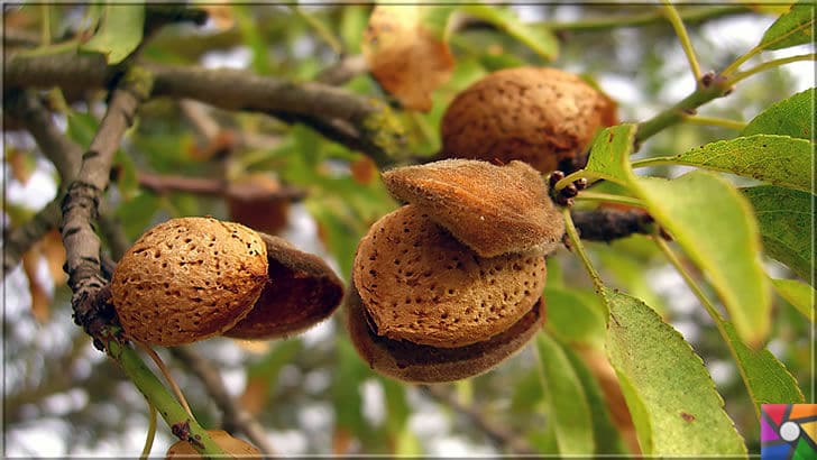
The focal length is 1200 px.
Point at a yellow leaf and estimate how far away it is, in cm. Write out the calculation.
Position in the image: (405, 55)
Endpoints: (378, 6), (430, 109)
Size in pixels = sqrt((430 - 378)**2 + (109 - 6)**2) = 115 px
Physical size ~ 2.7 cm
Distance from the camera = focal length * physical size / size in pixels = 1200 * 2.7 / 115 = 28.2 cm
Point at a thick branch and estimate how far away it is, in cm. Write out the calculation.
Position in the image: (235, 98)
Endpoints: (12, 57), (400, 125)
Size in pixels = sqrt((400 - 12)**2 + (125 - 57)**2) = 394 px
Physical size ~ 9.3 cm
Distance from the camera = focal length * physical size / size in pixels = 1200 * 9.3 / 394 = 28.3 cm
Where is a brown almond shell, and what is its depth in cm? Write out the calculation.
Position in the image: (437, 357)
Endpoints: (356, 348), (540, 328)
Size in pixels = sqrt((540 - 356)**2 + (348 - 328)**2) = 185 px
Physical size ~ 3.5 cm
Distance from the camera = focal length * physical size / size in pixels = 1200 * 3.5 / 185 = 22.7 cm
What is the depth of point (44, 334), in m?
0.430
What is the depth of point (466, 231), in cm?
21.4
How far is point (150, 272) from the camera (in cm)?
21.3
